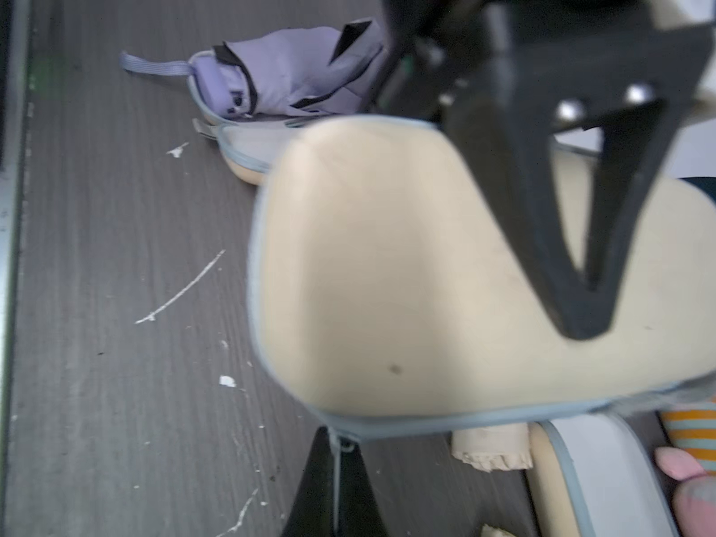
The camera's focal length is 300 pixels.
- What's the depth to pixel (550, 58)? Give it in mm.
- 66 mm
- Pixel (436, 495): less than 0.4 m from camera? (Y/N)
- Y
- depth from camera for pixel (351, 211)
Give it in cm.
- 7.4 cm
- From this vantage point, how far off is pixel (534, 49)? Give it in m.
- 0.066 m
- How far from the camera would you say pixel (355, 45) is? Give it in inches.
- 10.1 in
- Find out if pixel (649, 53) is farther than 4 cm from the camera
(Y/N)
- Y
